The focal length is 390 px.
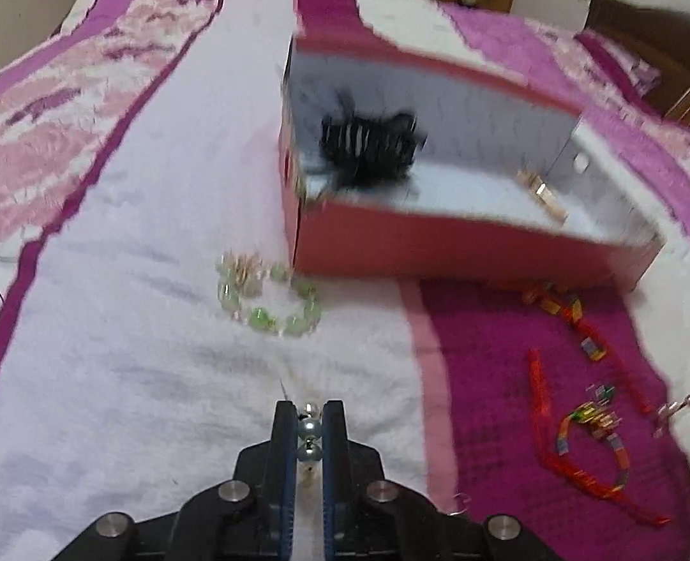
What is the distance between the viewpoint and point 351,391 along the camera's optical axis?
151mm

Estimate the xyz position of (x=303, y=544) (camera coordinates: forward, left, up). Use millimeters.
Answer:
(109, 12, -88)

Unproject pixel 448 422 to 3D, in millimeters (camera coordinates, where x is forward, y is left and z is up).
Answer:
(149, -43, -57)

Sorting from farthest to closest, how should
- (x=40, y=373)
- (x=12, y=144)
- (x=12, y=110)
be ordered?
(x=12, y=110) → (x=12, y=144) → (x=40, y=373)

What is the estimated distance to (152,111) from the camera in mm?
290

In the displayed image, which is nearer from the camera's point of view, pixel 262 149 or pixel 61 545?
pixel 61 545

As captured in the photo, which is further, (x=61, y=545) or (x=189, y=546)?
(x=61, y=545)

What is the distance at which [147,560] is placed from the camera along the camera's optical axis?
0.175ft

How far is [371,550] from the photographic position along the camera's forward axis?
2.44 inches

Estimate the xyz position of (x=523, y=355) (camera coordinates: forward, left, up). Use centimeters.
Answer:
(17.9, -8.9, -3.5)

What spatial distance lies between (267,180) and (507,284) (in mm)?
157

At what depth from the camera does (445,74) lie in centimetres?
26.9

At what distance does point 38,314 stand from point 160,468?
0.098 metres

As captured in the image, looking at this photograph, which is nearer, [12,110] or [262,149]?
[262,149]

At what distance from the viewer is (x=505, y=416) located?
0.155m

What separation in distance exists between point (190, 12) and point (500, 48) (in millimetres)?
818

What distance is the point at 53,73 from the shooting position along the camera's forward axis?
1.245ft

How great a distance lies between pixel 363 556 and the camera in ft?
0.200

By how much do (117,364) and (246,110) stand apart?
25.3cm

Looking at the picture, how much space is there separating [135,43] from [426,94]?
0.505 metres

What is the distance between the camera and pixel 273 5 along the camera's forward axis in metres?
0.808

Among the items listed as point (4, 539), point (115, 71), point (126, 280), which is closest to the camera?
point (4, 539)

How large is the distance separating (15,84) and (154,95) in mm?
316
